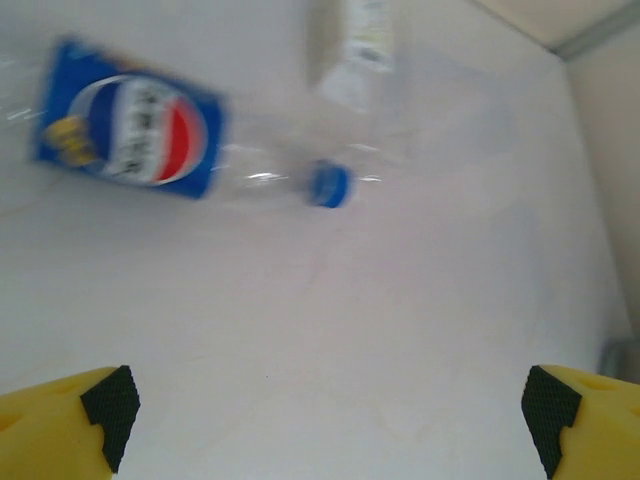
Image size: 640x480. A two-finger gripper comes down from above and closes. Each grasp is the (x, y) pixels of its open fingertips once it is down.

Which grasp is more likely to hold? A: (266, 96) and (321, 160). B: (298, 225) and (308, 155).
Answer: B

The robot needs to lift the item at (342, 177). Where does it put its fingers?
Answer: [[284, 161], [340, 222]]

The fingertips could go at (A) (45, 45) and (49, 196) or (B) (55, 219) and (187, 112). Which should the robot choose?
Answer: A

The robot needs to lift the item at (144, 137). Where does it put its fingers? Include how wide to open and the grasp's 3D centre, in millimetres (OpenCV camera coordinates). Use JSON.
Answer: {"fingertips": [[146, 224], [149, 67]], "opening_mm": 90, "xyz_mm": [-90, -51, 204]}

